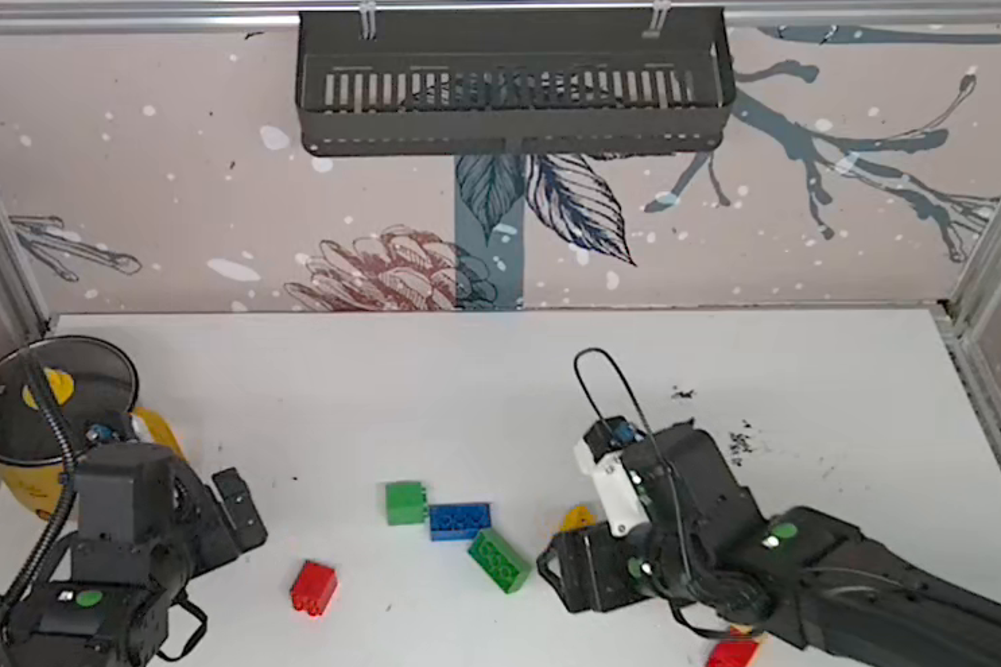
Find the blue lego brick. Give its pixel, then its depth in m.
(447, 523), 1.015 m
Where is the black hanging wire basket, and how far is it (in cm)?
(369, 80), 95.7 cm
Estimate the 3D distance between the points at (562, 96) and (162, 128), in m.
0.44
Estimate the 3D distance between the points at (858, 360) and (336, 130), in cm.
69.9
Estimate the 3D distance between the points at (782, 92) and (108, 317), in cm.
85.8
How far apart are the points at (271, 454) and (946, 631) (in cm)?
73.5
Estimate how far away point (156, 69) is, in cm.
103.1
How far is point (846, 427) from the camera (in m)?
1.13
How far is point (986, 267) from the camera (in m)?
1.20
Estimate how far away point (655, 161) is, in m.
1.12
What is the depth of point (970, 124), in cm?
107.4
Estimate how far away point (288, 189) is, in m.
1.16
